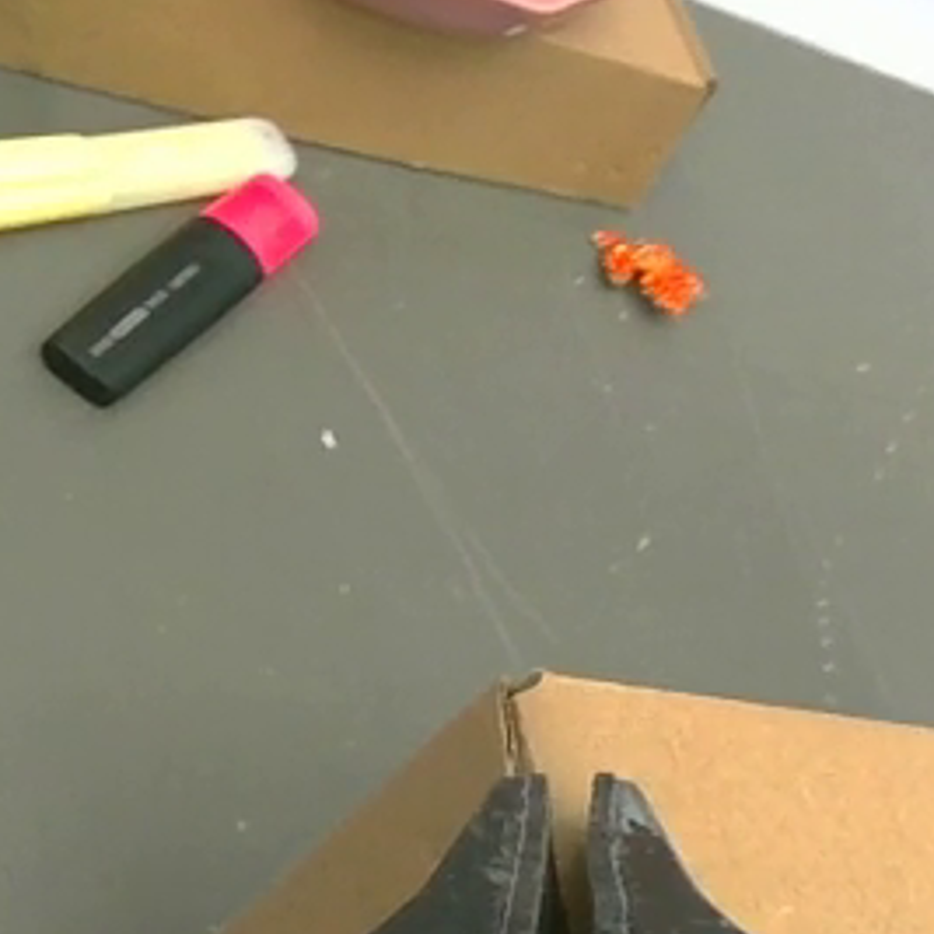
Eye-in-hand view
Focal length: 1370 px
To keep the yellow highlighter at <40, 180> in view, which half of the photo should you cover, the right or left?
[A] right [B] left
[A] right
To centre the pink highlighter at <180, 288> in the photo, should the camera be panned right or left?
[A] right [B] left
[B] left
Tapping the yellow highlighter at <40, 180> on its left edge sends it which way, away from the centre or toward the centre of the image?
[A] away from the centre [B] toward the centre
[B] toward the centre
